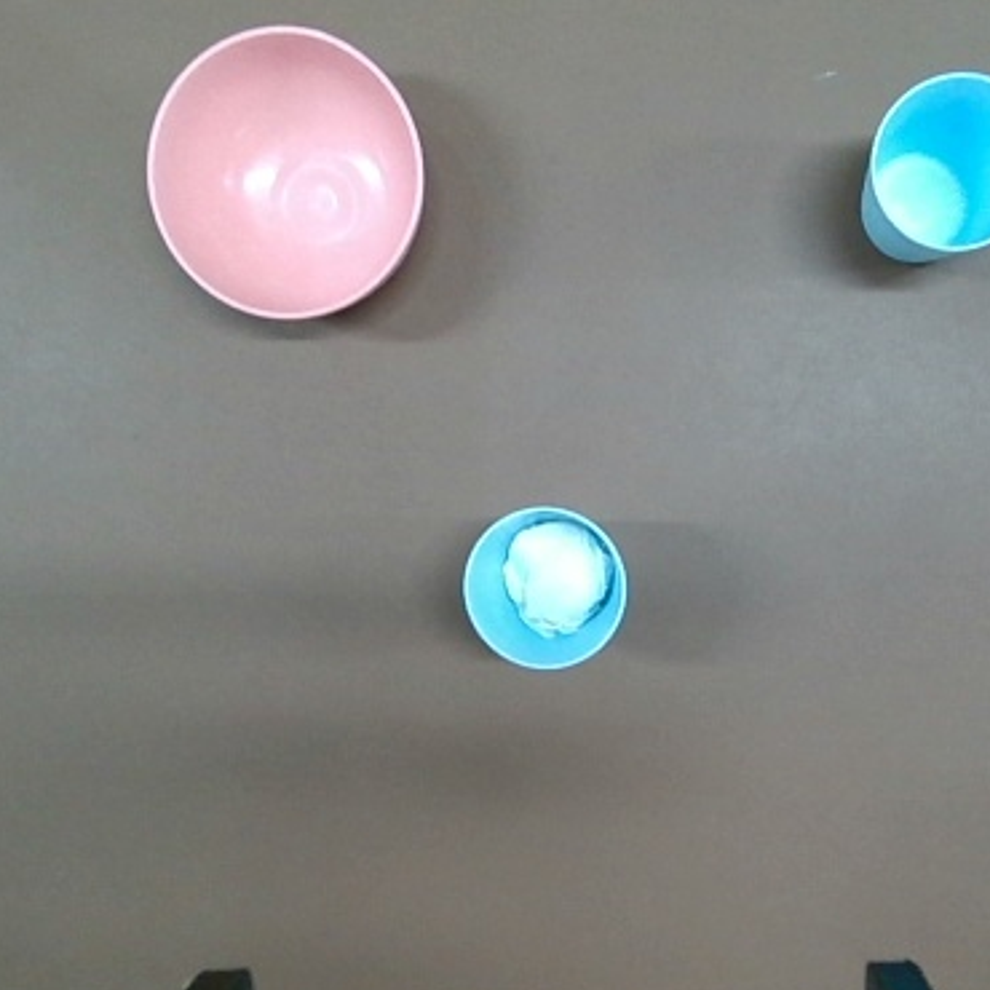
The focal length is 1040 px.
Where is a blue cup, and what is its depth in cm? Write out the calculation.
Location: (961, 148)
Opposite edges: (953, 73), (953, 252)
Size in pixels = 252 - 73 = 179 px
True size ≈ 9.0 cm
Depth = focal length × true size / size in pixels = 1040 × 9.0 / 179 = 52.3 cm
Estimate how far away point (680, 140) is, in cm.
53.6
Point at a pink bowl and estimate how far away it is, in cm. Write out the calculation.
Location: (284, 169)
Opposite edges: (286, 28), (286, 317)
Size in pixels = 317 - 28 = 289 px
True size ≈ 13.6 cm
Depth = focal length × true size / size in pixels = 1040 × 13.6 / 289 = 48.9 cm
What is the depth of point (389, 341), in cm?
55.6
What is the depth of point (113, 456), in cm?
57.0
